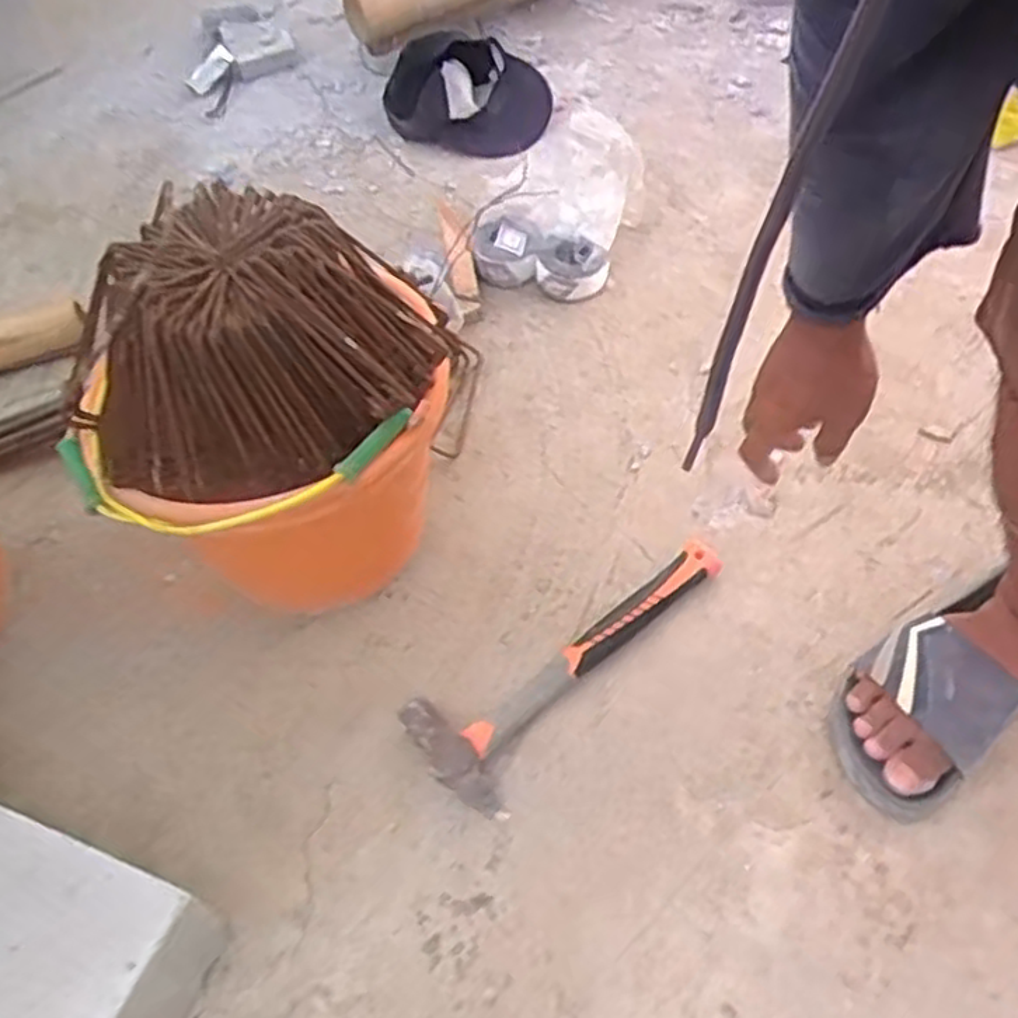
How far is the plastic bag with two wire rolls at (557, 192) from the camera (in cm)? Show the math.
Edges: (583, 105), (517, 288)
Real span ≈ 24.3 cm
Apparent span = √((583 - 517)² + (288 - 105)²) = 195 px
Focal length ≈ 880 px
Depth = focal length × real span / apparent span = 880 × 24.3 / 195 = 109.7 cm
